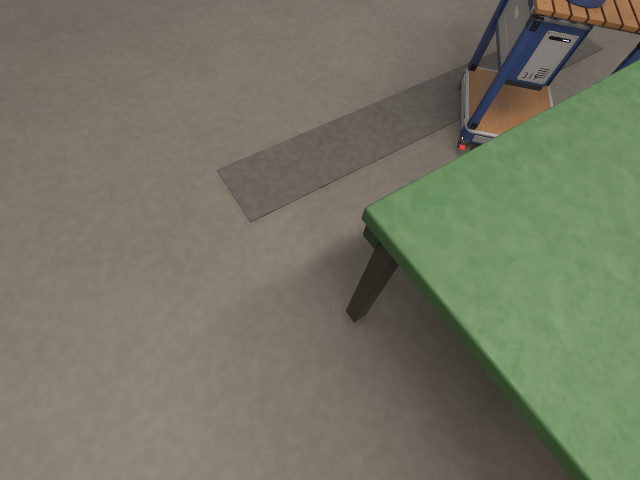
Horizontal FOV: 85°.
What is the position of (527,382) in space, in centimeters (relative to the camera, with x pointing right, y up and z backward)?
(42.4, -29.1, -71.1)

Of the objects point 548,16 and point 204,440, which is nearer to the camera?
point 204,440

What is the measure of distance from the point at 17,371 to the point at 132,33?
2.28 metres

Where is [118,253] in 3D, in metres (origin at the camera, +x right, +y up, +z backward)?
(-0.976, -0.065, -1.684)

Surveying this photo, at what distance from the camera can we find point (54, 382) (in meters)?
1.40

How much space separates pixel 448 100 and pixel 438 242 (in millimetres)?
1897

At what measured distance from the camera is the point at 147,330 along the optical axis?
152.4 centimetres

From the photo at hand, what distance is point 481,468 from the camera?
4.491 feet

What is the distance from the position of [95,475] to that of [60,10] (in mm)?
3045

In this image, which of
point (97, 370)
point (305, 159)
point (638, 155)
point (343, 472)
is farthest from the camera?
point (305, 159)

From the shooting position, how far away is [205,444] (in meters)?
1.34

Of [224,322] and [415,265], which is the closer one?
[415,265]

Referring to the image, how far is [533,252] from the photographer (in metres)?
0.86

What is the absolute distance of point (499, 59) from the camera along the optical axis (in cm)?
184.5

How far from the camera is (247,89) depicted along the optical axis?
2.30 metres

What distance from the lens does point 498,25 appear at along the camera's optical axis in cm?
196.0

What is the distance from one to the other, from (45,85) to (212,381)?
7.022ft

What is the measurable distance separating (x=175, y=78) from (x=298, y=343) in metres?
1.91

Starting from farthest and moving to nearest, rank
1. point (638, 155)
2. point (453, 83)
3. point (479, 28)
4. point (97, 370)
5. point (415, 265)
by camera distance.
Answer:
point (479, 28) > point (453, 83) > point (97, 370) > point (638, 155) > point (415, 265)

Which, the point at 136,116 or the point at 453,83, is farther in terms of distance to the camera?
the point at 453,83

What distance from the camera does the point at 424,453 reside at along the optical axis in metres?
1.38

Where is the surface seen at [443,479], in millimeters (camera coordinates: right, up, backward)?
(477, -924, -1342)

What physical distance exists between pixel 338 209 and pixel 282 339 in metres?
0.75
